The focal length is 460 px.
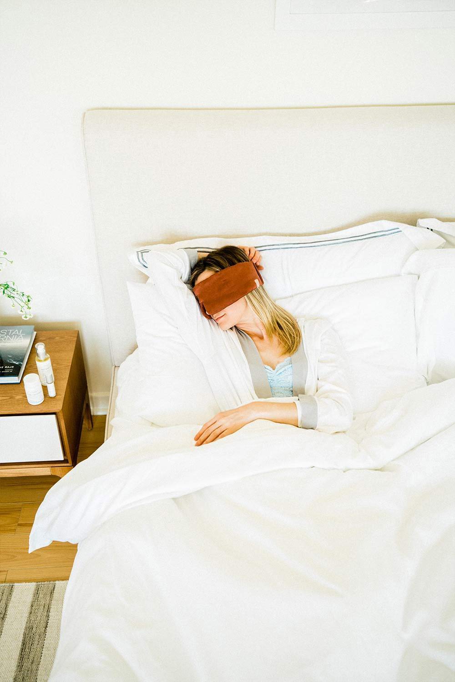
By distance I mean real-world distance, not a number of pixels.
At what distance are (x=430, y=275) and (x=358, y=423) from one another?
53cm

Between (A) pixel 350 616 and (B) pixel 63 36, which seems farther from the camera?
(B) pixel 63 36

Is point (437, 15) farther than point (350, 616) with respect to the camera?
Yes

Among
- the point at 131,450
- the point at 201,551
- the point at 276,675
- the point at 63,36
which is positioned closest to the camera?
the point at 276,675

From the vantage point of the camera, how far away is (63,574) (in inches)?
59.0

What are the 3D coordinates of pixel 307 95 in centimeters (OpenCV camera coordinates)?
(26, -81, 153)

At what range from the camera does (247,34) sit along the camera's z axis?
4.65 ft

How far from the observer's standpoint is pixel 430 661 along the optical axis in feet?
2.61

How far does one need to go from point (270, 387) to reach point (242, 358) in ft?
0.43

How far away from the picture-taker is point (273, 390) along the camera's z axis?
1.45m

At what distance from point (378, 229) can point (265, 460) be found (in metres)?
0.94

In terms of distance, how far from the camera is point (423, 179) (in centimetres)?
158

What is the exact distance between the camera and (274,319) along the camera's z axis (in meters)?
1.48

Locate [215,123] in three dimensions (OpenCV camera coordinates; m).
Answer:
(-0.04, -0.68, 1.46)

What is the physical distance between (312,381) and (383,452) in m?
0.35

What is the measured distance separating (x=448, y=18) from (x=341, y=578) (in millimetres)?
1595

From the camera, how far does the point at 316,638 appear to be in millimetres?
814

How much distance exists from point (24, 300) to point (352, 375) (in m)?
1.14

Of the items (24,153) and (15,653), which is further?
(24,153)

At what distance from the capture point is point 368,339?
1496 mm

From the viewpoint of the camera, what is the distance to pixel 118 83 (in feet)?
4.80

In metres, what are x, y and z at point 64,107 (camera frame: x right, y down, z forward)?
(-0.52, -0.75, 1.49)

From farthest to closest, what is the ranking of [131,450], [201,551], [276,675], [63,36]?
[63,36] → [131,450] → [201,551] → [276,675]
